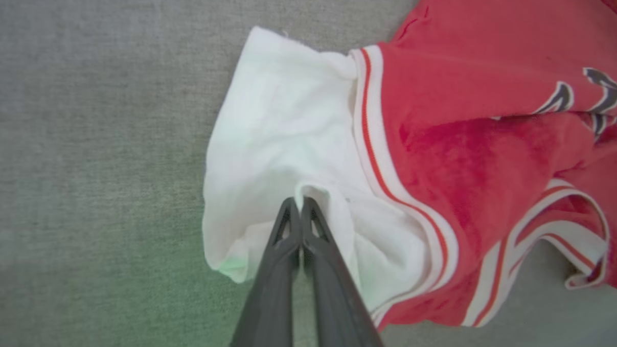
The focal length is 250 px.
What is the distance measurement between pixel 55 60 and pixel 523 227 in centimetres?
27.7

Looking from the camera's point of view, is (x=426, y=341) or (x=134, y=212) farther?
(x=426, y=341)

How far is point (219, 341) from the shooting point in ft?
0.390

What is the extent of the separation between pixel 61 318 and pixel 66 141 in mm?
77

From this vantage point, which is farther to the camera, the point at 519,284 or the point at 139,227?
the point at 519,284

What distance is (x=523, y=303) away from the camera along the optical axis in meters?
0.184

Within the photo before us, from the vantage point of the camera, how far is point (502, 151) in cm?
16.4

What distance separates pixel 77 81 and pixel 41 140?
0.100ft

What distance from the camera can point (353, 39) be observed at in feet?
0.487

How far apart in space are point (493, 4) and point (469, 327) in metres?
0.234

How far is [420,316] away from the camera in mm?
152

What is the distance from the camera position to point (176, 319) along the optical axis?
11.5 cm

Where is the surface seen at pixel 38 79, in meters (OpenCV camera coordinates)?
(-0.121, -0.042, 0.103)

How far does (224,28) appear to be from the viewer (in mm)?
127

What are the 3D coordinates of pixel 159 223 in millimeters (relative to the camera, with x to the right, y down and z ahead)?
(-68, 23, 113)

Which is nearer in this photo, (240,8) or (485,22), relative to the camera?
(240,8)

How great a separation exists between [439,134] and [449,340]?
0.132 m

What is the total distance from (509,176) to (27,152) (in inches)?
9.97

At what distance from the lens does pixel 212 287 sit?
117 millimetres

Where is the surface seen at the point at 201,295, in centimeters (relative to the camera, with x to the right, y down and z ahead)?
(-5.0, 5.7, 11.6)

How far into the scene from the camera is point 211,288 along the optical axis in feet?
0.384
